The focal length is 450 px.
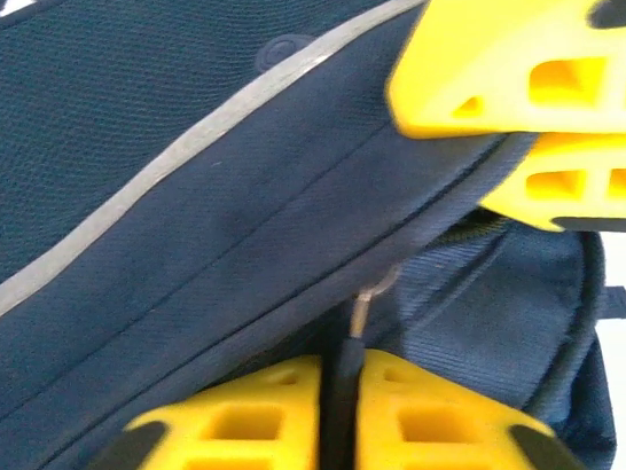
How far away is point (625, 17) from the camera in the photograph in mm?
53

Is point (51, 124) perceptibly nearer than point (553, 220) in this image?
No

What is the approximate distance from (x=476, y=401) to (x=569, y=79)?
0.052 metres

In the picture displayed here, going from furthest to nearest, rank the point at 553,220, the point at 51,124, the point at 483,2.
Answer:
the point at 51,124 → the point at 553,220 → the point at 483,2

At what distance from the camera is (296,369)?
0.268ft

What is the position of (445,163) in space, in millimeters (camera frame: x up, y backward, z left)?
(12, -75, -22)

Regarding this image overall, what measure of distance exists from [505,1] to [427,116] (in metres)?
0.020

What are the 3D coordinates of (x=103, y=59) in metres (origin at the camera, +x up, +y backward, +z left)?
(0.048, -0.125, 0.057)

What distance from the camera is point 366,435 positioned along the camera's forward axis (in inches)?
2.42

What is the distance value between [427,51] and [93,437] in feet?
0.323

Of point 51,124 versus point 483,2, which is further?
point 51,124

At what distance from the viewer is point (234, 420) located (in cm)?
7.2

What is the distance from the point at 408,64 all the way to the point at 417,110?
11 mm

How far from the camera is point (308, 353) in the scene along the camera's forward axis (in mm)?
88

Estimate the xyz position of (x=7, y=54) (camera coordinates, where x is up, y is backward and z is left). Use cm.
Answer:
(5.0, -12.7, 8.4)

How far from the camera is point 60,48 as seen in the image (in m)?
0.127

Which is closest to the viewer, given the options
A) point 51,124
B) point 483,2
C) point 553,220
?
point 483,2

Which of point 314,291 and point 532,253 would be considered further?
point 532,253

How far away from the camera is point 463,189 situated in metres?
0.072

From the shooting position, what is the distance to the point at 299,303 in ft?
0.244

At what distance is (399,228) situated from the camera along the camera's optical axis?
7.3 cm

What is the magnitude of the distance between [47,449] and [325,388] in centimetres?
6.3

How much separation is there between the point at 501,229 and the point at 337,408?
57 millimetres
